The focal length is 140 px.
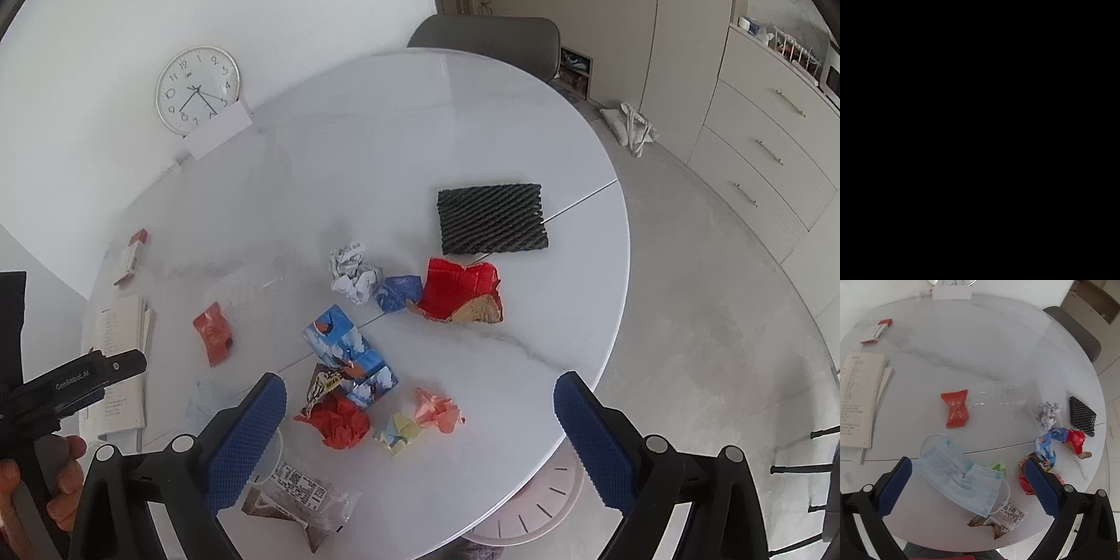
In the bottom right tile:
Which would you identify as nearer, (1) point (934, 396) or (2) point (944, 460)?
(2) point (944, 460)

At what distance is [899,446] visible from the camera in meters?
0.241

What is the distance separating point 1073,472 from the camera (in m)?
0.295

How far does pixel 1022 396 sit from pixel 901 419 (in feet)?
0.950

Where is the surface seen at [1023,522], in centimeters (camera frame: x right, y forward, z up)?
(10.2, 23.4, -22.4)

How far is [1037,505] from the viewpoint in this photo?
252 mm

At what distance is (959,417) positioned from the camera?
0.871 feet

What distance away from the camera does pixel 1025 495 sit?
0.256 meters

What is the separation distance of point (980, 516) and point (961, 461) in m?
0.117

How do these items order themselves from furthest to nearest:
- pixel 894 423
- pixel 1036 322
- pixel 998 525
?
pixel 1036 322, pixel 894 423, pixel 998 525

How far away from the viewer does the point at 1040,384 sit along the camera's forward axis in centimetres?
36.2

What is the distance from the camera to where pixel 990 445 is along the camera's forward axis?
0.278 meters

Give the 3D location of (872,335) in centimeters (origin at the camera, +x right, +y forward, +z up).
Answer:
(-36.4, 30.3, 30.1)

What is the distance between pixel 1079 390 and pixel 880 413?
0.615 metres

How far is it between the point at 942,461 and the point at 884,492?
0.194 m

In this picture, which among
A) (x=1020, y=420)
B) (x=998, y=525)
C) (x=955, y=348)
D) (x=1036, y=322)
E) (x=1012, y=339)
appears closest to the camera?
(x=998, y=525)

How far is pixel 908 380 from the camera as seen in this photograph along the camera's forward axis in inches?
11.48

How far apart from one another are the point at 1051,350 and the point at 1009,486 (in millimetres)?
498

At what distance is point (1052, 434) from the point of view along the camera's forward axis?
311mm

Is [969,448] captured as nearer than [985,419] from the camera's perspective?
Yes

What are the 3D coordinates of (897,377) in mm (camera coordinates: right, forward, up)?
(-202, 289, 108)

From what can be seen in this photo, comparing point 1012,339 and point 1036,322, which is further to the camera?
point 1036,322

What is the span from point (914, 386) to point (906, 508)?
270mm
